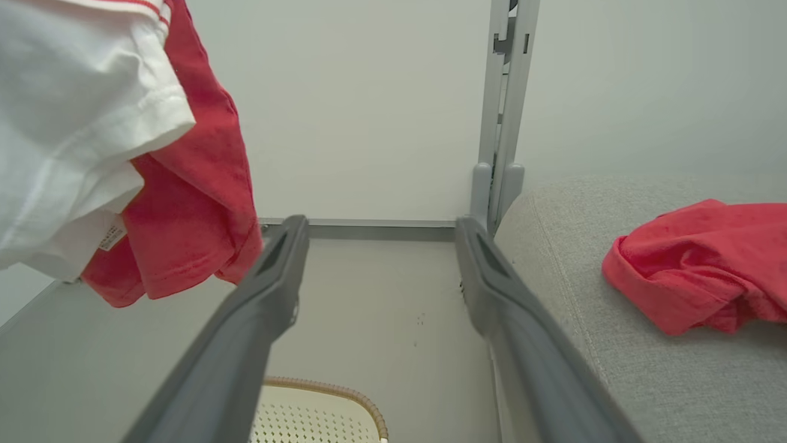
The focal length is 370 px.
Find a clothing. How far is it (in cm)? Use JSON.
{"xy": [723, 266], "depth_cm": 24.6}
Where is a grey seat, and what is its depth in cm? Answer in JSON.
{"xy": [730, 397], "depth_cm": 23.7}
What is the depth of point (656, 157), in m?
0.749
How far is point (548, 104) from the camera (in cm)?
72.6
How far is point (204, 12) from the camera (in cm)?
72.2
